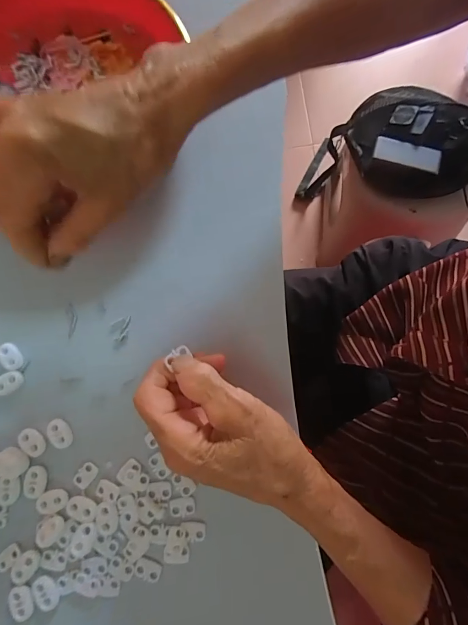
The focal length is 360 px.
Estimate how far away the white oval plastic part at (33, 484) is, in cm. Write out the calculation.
Endpoints: (35, 465), (35, 499)
Actual size ≈ 2.5 cm
Size in the image = 499 - 465 = 34 px
Distance from the camera = focal length · actual size / size in the image = 360 · 2.5 / 34 = 26.5 cm
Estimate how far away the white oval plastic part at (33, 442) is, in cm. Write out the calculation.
Endpoints: (31, 428), (31, 457)
Actual size ≈ 2.1 cm
Size in the image = 457 - 428 = 29 px
Distance from the camera = focal length · actual size / size in the image = 360 · 2.1 / 29 = 26.1 cm
